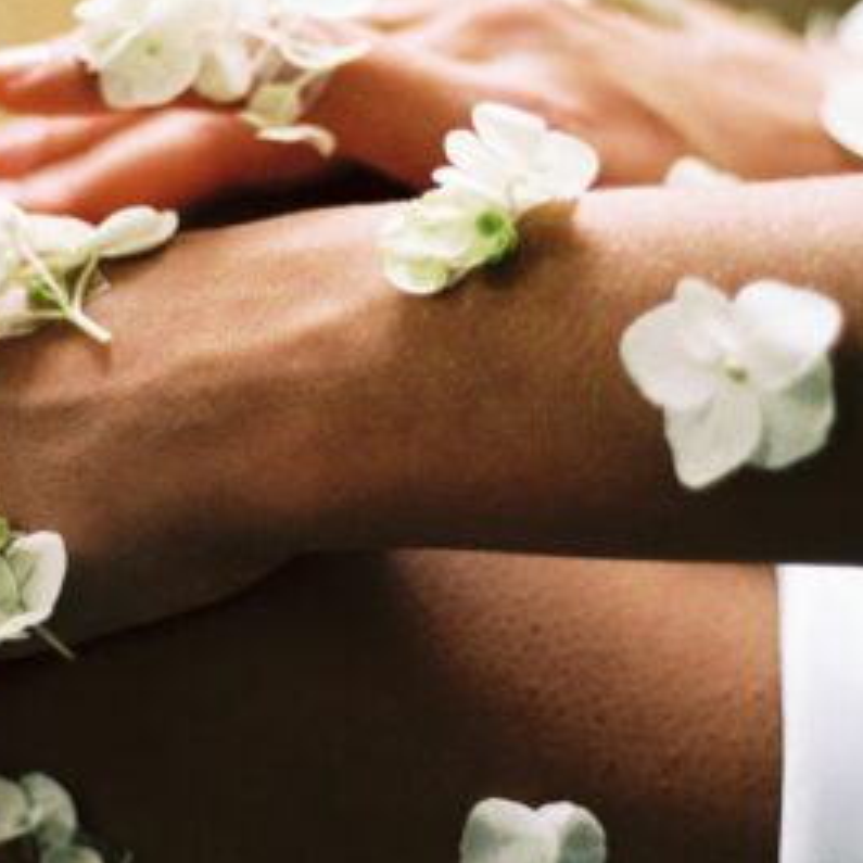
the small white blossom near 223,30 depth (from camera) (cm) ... 63.6
